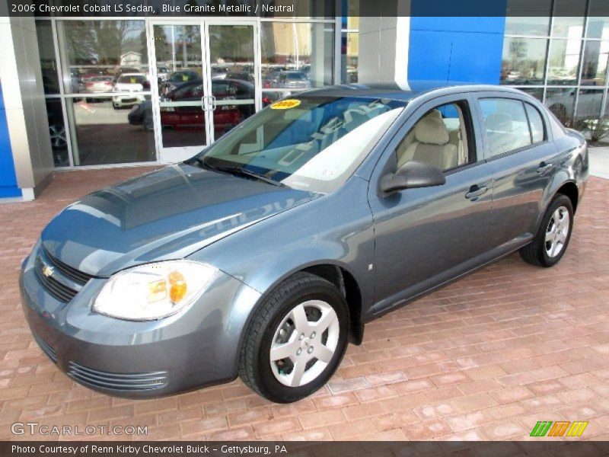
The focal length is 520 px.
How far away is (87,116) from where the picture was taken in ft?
32.5

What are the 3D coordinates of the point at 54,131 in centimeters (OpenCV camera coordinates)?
(-460, -179, 966)

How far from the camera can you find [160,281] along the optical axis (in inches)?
96.9

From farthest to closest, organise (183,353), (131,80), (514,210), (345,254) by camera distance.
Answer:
(131,80) → (514,210) → (345,254) → (183,353)

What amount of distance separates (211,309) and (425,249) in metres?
1.59

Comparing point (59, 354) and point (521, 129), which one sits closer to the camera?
point (59, 354)

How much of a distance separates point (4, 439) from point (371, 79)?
8.24 metres

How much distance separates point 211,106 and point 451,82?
6.81 metres

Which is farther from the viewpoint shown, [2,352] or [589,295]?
[589,295]

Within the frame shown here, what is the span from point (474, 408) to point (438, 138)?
6.04ft

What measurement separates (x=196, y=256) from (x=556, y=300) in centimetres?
319

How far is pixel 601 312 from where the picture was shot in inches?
162

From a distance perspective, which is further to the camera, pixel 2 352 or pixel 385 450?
pixel 2 352

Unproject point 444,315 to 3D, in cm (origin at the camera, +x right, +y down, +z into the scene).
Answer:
(108, 67, 402)

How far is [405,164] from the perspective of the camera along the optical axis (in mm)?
3141

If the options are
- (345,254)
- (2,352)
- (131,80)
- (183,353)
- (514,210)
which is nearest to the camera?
(183,353)

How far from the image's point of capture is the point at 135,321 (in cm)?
242

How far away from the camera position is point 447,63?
889 cm

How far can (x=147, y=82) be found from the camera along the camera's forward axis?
32.4 feet

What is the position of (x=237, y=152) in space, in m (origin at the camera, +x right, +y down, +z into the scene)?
(-0.49, -0.56, 3.85)

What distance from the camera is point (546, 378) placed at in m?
3.21

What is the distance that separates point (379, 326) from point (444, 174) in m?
1.19

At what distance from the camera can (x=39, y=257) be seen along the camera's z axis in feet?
9.95
